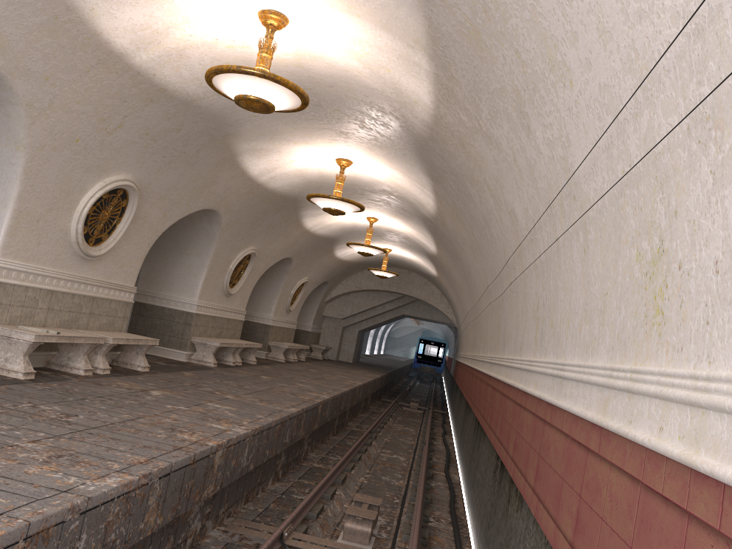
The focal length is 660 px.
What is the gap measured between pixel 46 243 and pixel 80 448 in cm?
410

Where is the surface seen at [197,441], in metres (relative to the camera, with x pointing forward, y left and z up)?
(5.60, 1.44, -1.43)

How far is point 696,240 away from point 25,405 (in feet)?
18.3

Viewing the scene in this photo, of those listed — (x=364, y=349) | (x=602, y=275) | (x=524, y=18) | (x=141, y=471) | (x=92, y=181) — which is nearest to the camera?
(x=602, y=275)

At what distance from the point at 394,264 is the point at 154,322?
40.8 feet

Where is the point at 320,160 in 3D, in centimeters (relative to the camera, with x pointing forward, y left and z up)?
(1125, 78, 195)

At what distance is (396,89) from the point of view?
6906 millimetres

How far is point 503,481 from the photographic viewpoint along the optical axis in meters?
6.33

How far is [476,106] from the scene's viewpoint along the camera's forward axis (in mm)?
5317

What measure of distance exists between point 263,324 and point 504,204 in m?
13.7

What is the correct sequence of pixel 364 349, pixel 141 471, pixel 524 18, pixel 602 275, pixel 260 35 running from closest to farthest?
pixel 602 275
pixel 524 18
pixel 141 471
pixel 260 35
pixel 364 349

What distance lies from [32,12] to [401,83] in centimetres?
338

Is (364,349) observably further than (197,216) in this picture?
Yes

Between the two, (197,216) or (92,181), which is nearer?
(92,181)

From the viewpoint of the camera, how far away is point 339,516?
27.3 ft

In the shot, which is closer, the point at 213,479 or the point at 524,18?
the point at 524,18

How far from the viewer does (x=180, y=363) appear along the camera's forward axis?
12412 mm

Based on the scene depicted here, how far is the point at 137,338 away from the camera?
30.9 ft

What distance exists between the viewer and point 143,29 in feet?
21.1

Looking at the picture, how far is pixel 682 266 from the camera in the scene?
2.05m

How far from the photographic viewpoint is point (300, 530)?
6807 mm

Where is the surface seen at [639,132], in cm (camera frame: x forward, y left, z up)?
(243, -101, 53)

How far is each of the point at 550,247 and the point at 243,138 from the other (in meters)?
6.37
